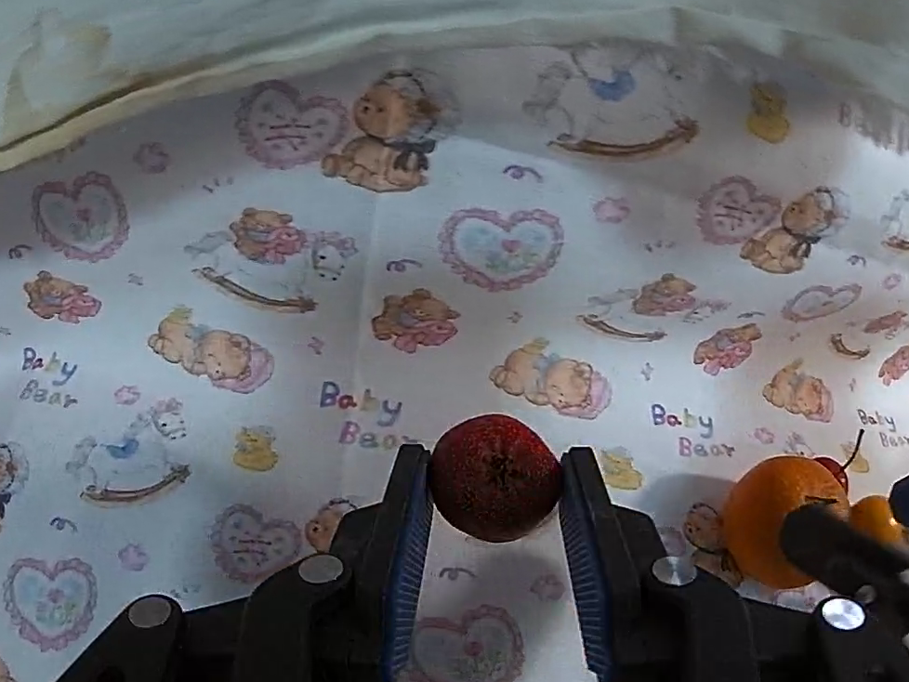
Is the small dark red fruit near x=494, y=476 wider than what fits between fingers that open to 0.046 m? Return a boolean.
False
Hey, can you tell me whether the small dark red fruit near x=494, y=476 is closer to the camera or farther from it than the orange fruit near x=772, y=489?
Closer
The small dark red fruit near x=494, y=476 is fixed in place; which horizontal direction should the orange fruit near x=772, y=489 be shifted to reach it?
Left
